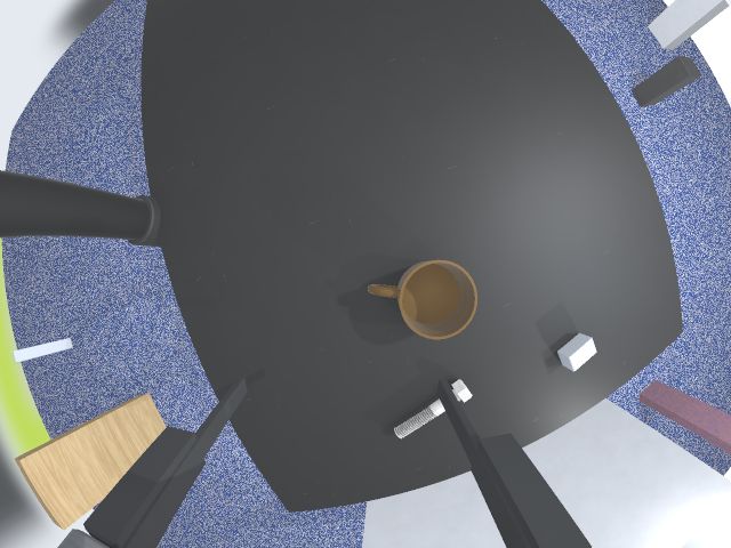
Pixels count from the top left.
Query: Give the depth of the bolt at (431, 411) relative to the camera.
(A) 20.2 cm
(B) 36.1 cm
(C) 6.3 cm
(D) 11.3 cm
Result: B
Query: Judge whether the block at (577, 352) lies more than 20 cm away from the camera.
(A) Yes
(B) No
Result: A
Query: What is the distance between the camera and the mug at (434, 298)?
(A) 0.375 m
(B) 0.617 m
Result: A
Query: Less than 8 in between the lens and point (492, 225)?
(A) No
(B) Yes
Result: A
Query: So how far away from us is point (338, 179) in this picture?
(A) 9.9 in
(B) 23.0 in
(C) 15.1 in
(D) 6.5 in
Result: C
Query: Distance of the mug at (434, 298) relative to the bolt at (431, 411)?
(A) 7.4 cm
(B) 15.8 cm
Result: B
